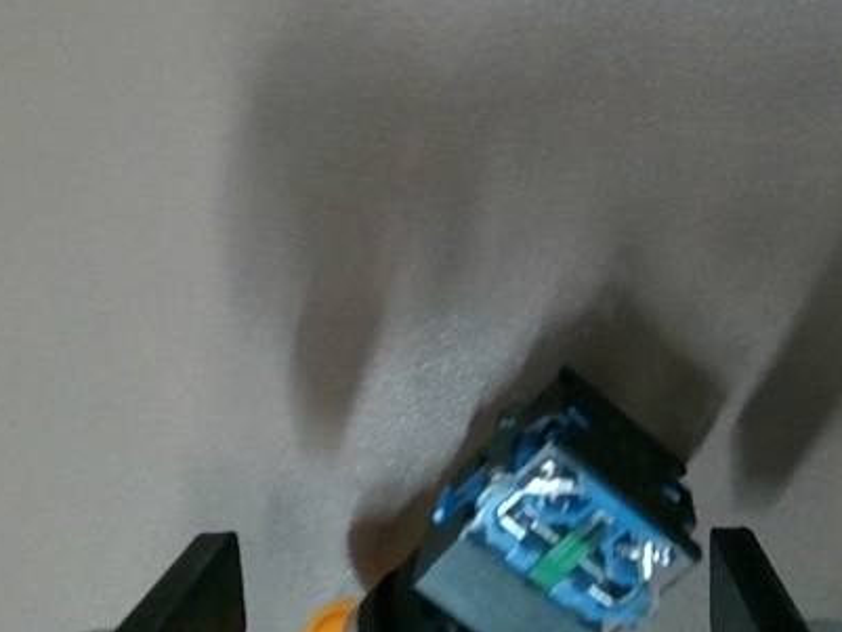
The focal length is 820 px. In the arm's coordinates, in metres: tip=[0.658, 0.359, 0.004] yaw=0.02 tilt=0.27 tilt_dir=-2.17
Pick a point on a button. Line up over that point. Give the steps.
Button: pixel (515, 574)
Where the gripper would land: (476, 546)
Error right in the picture ≈ 0.012 m
Error up in the picture ≈ 0.013 m, after correcting for the viewing angle (in raw pixels, the point is below the landing spot)
Picture right, in the arm's axes = (cos(yaw), sin(yaw)) = (cos(0.02), sin(0.02)) = (1.000, 0.020)
Picture up, in the arm's axes = (-sin(yaw), cos(yaw)) = (-0.020, 1.000)
Move = error right × picture right + error up × picture up = 0.012 × (1.000, 0.020) + 0.013 × (-0.020, 1.000) = (0.012, 0.013) m
Goal = tip + move = (0.658, 0.359) + (0.012, 0.013) = (0.670, 0.372) m
Length of the move = √(0.012² + 0.013²) = 0.018 m
Lined up before moving (within 0.02 m)? 0.018 < 0.02, so yes
